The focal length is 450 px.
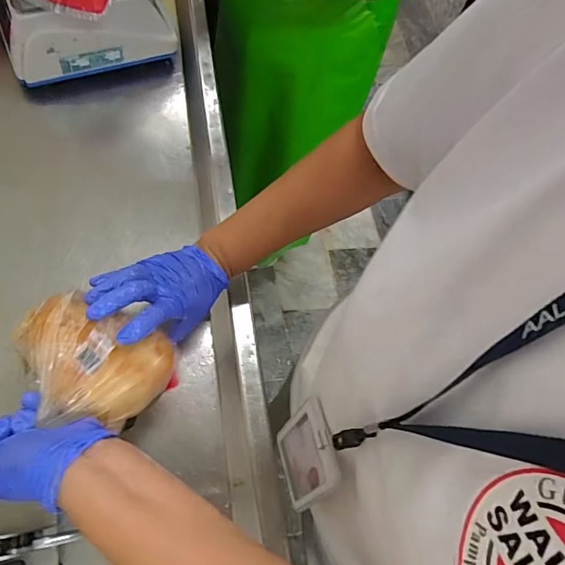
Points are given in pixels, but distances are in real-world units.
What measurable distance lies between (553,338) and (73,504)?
0.284 metres

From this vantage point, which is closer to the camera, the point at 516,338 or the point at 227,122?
the point at 516,338

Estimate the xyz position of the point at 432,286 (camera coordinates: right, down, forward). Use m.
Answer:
(0.071, 0.001, 0.235)

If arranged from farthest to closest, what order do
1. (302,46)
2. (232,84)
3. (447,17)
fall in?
(447,17) → (232,84) → (302,46)

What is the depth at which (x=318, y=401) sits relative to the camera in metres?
0.360

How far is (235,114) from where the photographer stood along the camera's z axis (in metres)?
0.903

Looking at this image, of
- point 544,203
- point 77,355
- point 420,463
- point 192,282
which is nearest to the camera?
point 544,203

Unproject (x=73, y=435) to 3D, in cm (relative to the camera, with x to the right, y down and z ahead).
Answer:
(-15.1, 11.0, 30.6)

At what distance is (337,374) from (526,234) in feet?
0.545

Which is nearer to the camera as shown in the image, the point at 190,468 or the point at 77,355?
the point at 77,355

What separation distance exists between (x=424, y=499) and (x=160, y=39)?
710 millimetres

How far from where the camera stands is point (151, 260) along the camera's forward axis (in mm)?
469

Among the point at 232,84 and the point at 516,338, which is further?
the point at 232,84

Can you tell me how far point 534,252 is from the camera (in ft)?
0.667

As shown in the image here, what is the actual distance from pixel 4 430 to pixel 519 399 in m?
0.334

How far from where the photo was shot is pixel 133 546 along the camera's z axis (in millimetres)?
276

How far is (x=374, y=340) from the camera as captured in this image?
28.2 centimetres

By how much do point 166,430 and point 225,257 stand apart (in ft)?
0.680

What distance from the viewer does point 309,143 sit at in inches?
36.23

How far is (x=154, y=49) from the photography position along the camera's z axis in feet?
2.245

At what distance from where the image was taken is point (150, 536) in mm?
279

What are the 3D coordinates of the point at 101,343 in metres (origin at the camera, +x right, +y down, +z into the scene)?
(-0.162, 0.054, 0.379)

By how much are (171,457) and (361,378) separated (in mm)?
291
